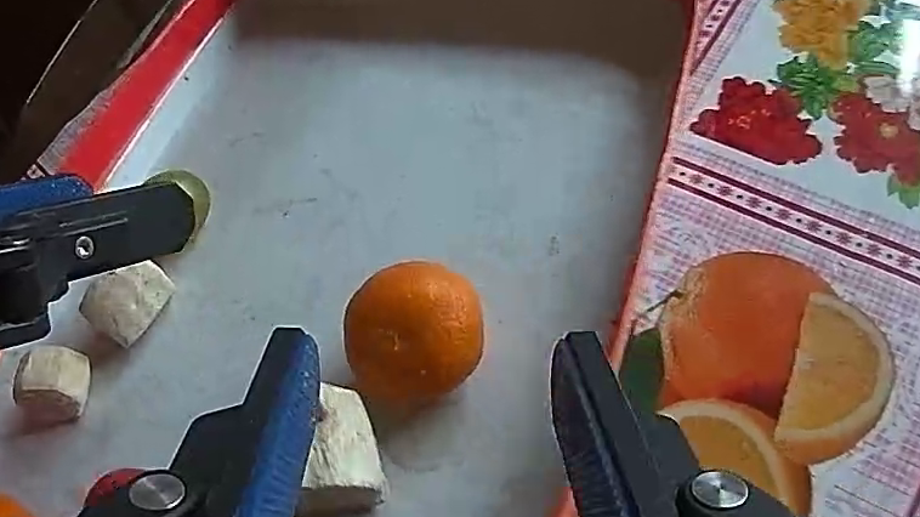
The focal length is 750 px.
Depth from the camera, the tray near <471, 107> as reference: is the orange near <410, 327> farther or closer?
closer

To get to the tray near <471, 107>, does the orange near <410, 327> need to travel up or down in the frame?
up

